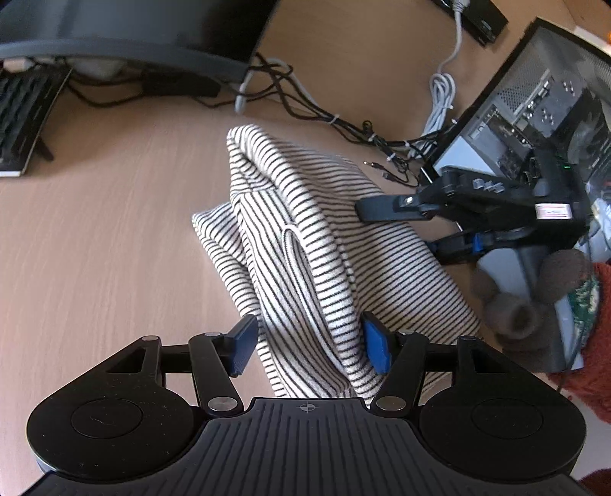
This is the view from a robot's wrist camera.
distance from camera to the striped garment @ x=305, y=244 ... 5.3 in
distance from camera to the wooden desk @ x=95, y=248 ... 5.9 in
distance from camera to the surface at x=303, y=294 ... 5.3 in
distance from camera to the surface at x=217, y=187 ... 9.3 in
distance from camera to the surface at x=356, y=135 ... 17.9 in
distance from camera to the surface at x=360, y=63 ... 14.8 in
